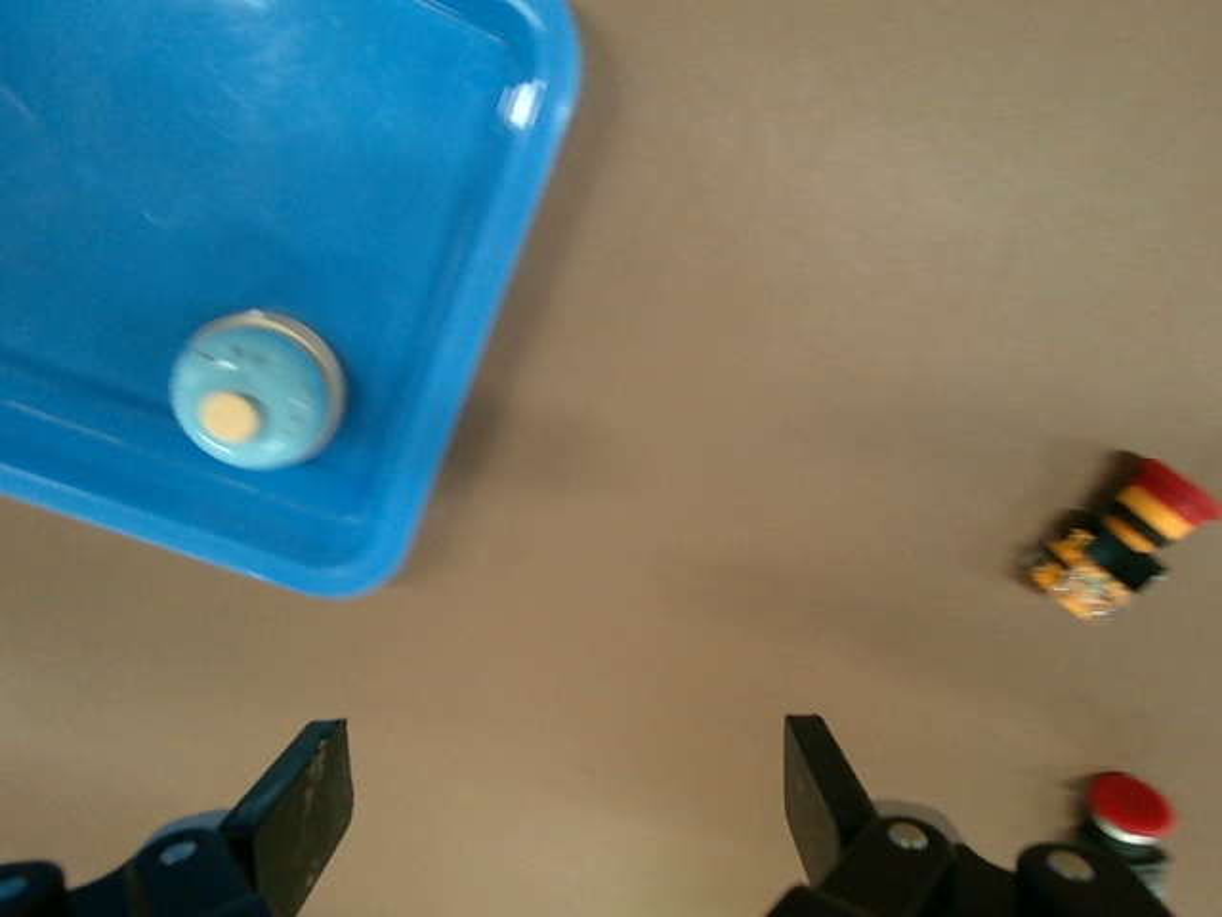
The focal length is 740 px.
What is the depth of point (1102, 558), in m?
0.340
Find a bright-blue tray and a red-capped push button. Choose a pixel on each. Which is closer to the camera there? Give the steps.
Bright-blue tray: at (333, 163), depth ≈ 28.8 cm
Red-capped push button: at (1131, 810), depth ≈ 40.1 cm
Comparison: 28.8 < 40.1
Closer to the camera: bright-blue tray
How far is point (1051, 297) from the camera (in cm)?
32.1
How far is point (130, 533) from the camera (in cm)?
31.2
